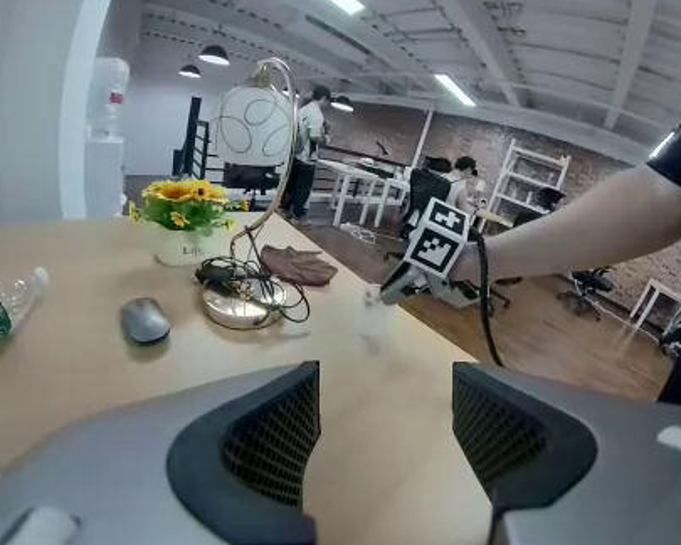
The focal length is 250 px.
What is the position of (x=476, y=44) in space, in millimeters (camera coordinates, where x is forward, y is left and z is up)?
(1912, -1429, 2533)

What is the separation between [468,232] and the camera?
1.030ft

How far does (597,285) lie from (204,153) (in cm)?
556.7

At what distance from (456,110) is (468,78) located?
0.853m

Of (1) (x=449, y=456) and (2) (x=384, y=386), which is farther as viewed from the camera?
(2) (x=384, y=386)

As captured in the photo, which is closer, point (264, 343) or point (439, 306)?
point (264, 343)

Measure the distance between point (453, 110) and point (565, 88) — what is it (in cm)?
211.6

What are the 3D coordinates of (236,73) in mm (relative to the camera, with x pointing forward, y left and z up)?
(4199, 2271, 3946)

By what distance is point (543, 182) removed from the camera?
10.660 feet

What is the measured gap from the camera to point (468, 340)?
5.748 ft

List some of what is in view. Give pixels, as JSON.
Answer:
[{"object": "cup", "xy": [375, 315]}]

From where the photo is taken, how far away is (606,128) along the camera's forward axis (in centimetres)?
227.2

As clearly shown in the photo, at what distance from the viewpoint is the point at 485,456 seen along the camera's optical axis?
67 mm

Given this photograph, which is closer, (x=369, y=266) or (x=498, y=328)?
(x=498, y=328)

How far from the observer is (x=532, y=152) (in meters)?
3.236

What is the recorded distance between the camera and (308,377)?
0.088 meters

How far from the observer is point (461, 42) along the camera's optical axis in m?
2.389

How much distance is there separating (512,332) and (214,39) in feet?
21.437
